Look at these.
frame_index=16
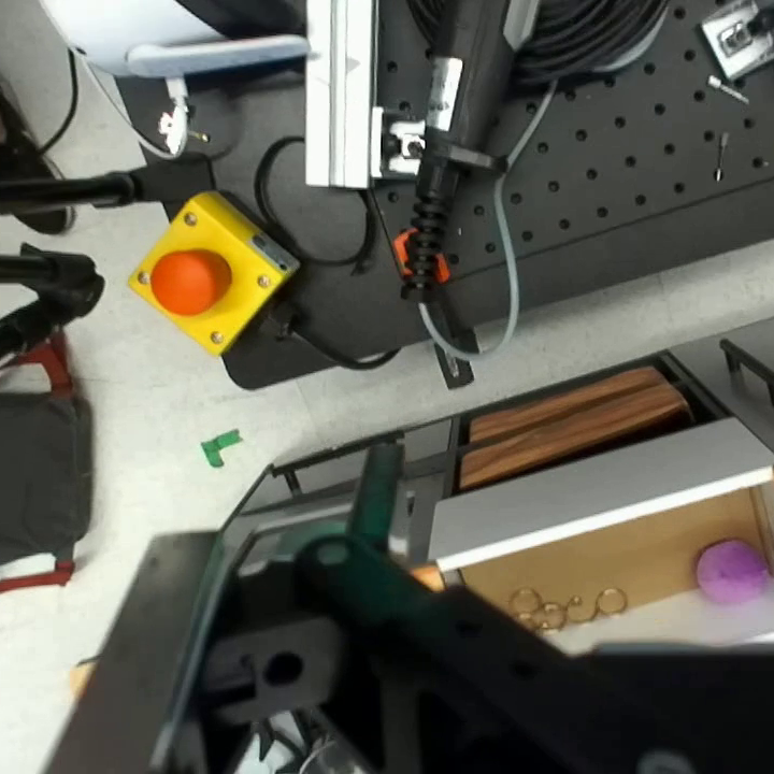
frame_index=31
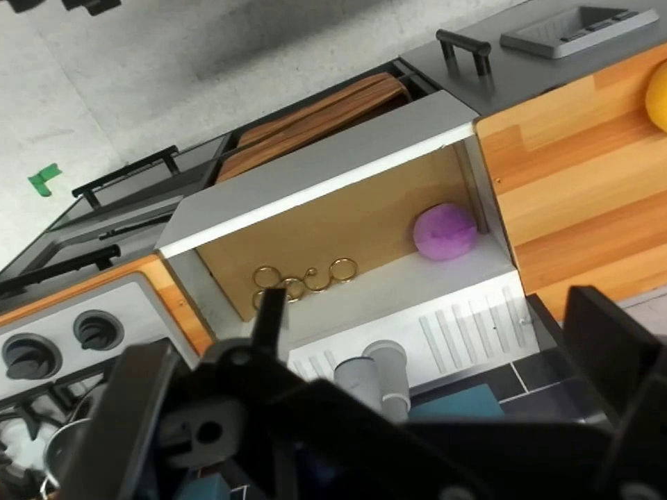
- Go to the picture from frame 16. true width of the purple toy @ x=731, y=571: 0.08 m
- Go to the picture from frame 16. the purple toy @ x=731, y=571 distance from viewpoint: 0.82 m
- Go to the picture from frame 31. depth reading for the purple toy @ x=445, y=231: 0.58 m
